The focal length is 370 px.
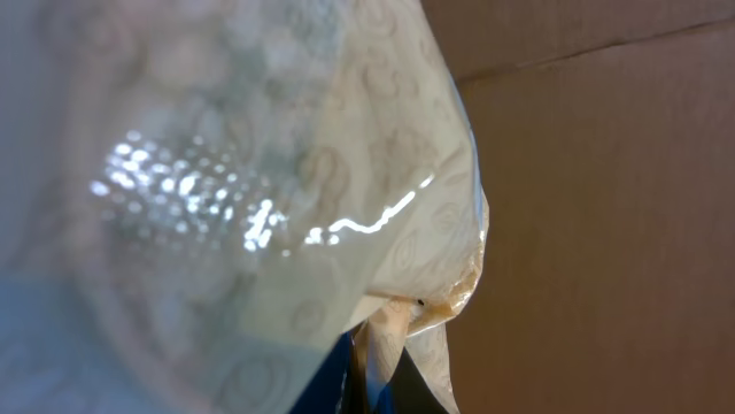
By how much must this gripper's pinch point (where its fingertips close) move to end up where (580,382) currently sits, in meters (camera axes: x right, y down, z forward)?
(0.178, 0.110, 0.208)

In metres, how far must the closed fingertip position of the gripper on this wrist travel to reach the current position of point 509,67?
0.153

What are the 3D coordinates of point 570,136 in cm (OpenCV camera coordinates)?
(10.9, -3.7, 19.6)

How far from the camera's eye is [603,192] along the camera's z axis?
0.211m

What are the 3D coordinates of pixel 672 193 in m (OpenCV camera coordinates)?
(0.172, -0.006, 0.206)

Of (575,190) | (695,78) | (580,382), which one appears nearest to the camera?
(695,78)

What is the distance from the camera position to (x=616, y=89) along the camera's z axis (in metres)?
0.181

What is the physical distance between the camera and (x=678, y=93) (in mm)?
178

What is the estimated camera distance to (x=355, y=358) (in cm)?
7.4

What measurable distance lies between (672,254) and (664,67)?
12.0cm

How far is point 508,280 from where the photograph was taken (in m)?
0.255

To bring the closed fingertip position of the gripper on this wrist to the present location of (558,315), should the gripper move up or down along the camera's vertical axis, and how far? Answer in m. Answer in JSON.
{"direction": "down", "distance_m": 0.045}

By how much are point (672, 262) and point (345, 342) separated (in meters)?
0.248

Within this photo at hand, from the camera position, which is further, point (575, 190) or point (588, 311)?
point (588, 311)

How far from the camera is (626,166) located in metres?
0.201

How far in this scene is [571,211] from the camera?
220mm

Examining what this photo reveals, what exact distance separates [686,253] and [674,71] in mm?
117

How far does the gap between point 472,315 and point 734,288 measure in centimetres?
16.2

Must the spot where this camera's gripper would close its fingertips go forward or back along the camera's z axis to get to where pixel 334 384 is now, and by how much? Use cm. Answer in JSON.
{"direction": "back", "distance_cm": 3.2}

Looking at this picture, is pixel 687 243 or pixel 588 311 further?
pixel 588 311

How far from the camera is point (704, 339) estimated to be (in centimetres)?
26.1

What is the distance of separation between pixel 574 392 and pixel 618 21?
289 mm

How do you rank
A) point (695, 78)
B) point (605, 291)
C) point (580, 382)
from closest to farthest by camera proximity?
point (695, 78) → point (605, 291) → point (580, 382)

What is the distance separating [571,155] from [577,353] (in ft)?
0.566

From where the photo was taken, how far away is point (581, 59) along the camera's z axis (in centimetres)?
17.6

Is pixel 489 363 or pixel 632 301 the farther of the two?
pixel 489 363

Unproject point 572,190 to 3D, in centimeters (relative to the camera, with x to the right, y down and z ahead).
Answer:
(12.0, -0.9, 21.3)
